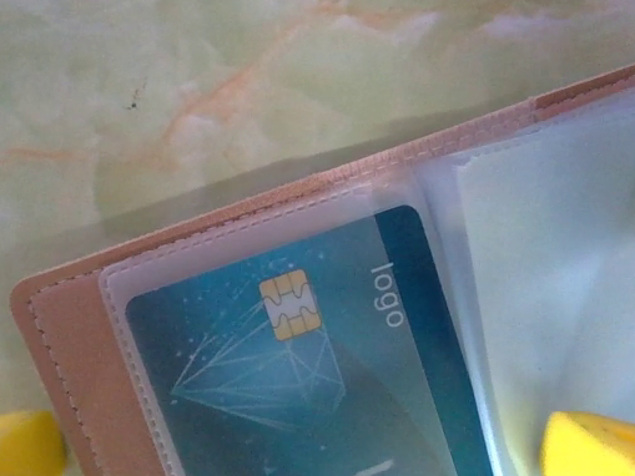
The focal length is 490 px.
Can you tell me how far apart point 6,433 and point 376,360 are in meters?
0.063

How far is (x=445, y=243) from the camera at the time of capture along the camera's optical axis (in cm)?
9.1

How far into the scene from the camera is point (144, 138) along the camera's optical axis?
0.092 meters

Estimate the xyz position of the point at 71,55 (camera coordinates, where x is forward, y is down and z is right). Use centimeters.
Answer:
(9.0, -3.4, -4.6)

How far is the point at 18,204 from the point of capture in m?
0.089

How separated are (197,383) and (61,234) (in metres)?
0.038

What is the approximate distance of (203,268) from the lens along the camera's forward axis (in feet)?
0.280

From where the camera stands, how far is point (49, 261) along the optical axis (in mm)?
90

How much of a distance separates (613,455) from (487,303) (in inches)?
1.19

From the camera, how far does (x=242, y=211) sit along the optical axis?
0.297 ft

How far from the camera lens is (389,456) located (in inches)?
3.52

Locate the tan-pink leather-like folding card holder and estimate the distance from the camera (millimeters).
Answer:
(81, 364), 87 millimeters

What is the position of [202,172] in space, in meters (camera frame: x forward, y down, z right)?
(0.093, -0.013, -0.022)

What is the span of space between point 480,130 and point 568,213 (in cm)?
2.3

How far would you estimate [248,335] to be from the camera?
0.086 m
